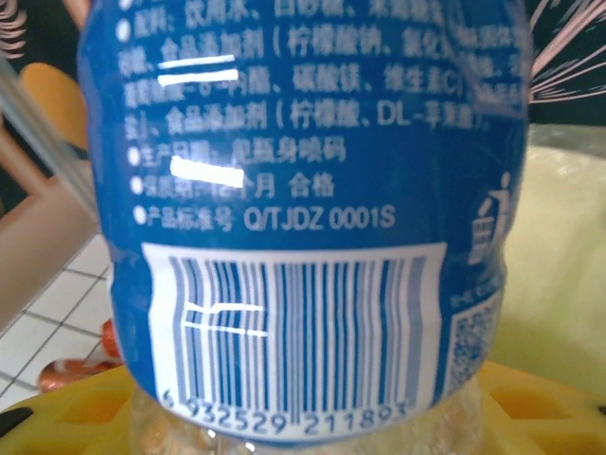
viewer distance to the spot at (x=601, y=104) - 40 cm
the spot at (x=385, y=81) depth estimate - 6 cm
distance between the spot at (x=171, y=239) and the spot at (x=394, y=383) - 4 cm
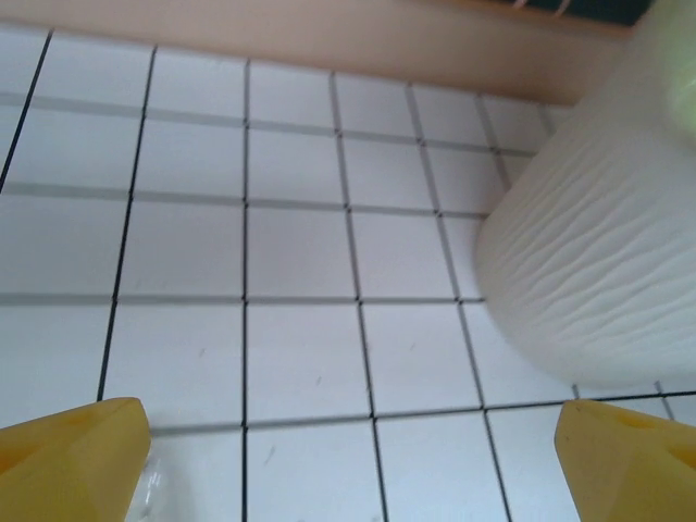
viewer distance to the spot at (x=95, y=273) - 34 cm
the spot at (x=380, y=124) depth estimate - 50 cm
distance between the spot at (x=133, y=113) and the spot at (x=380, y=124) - 26 cm
